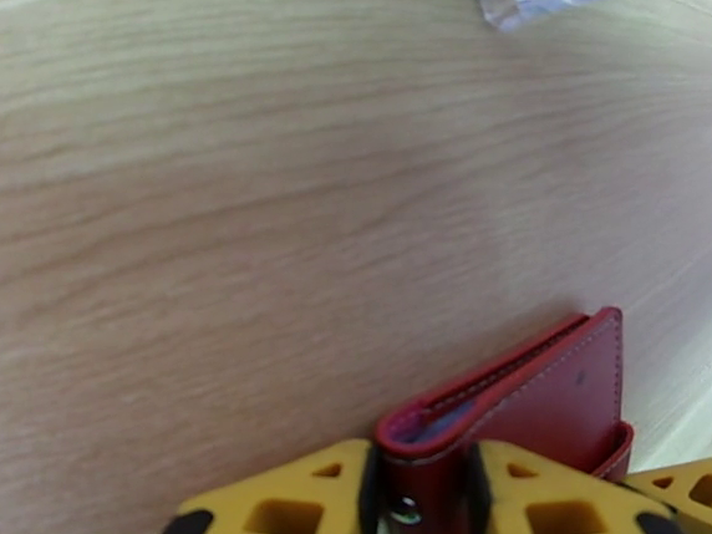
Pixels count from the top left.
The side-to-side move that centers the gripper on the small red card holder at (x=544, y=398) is 26mm to the right.
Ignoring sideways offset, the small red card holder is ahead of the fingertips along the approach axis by 17mm.
